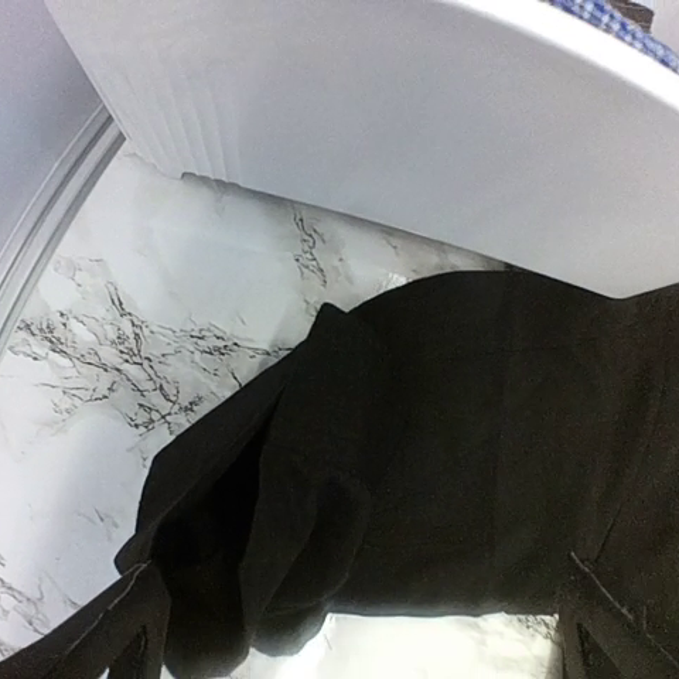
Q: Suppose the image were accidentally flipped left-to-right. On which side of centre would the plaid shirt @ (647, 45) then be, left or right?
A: left
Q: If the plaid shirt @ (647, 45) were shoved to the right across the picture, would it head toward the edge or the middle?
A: the edge
